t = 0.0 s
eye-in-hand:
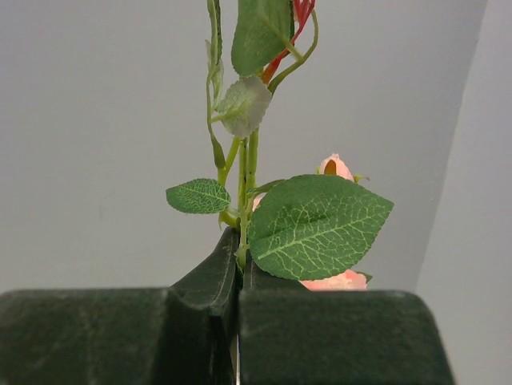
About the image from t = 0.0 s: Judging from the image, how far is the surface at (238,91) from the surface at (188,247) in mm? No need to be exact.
Approximately 401 mm.
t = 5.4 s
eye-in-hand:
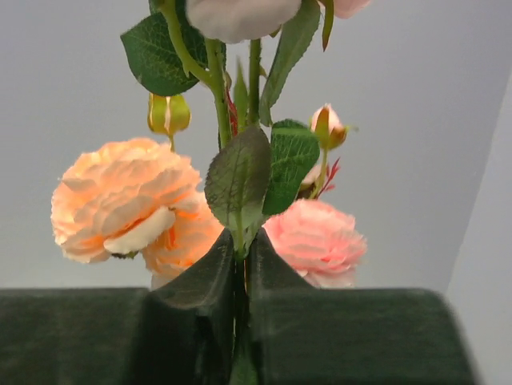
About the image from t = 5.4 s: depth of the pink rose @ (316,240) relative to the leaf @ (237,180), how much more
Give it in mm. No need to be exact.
Approximately 100 mm.
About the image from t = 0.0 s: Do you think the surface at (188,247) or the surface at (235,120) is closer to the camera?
The surface at (235,120).
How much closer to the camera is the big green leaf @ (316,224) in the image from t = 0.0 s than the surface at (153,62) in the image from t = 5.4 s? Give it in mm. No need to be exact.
25 mm.
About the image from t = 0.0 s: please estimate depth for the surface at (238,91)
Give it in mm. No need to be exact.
Approximately 105 mm.
